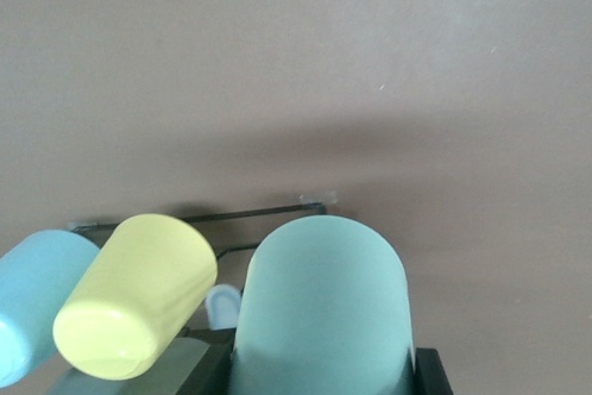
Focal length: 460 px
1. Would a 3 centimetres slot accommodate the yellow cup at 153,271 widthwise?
No
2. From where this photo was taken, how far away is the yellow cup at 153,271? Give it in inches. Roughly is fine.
10 inches or so.
